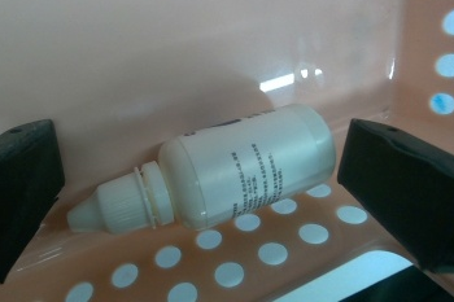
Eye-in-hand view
What's the bottle's width? Give it in centimetres. Leave out the unit. -> 2.9
What size is the bottle along its longest edge? Give it in centimetres. Leave out the unit. -> 8.9
How far back from the lens is the bottle? Give it in centimetres. Leave out the unit. -> 8.3
